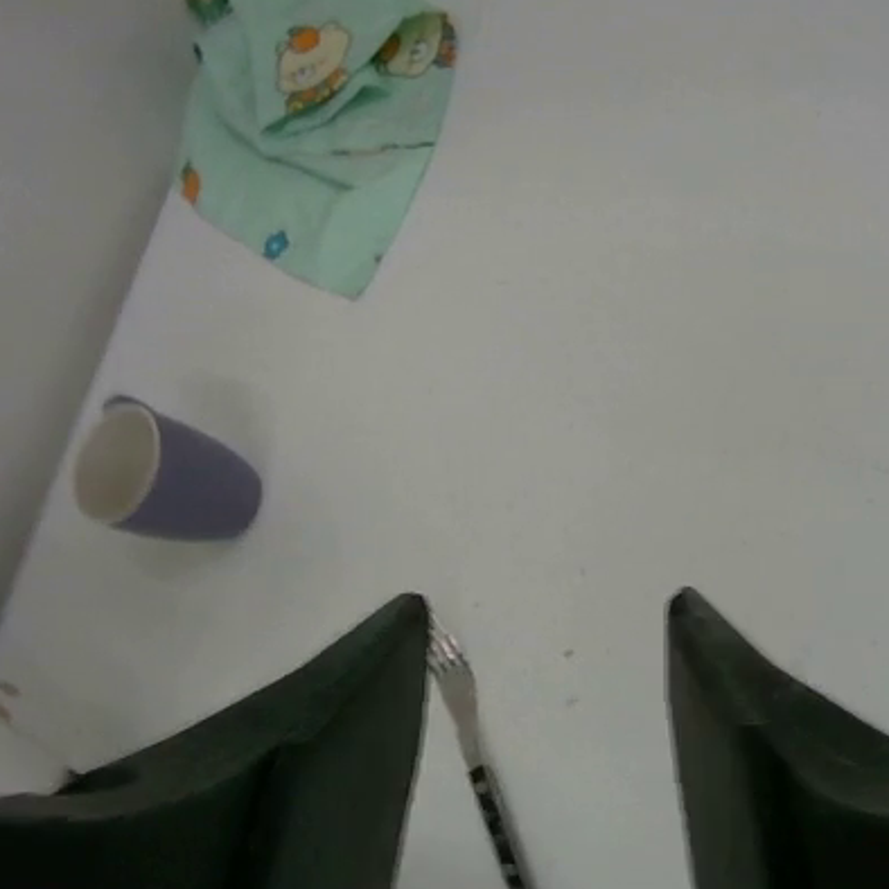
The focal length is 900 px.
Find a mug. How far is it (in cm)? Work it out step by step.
Position in the image: (154, 479)
Opposite edges: (83, 443), (246, 525)
Apparent span = sqrt((246 - 83)^2 + (525 - 443)^2) = 182 px
Actual span ≈ 11.7 cm
Distance = focal length * actual span / apparent span = 900 * 11.7 / 182 = 57.9 cm
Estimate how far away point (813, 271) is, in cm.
49.0
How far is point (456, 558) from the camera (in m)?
0.55
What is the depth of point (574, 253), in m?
0.57
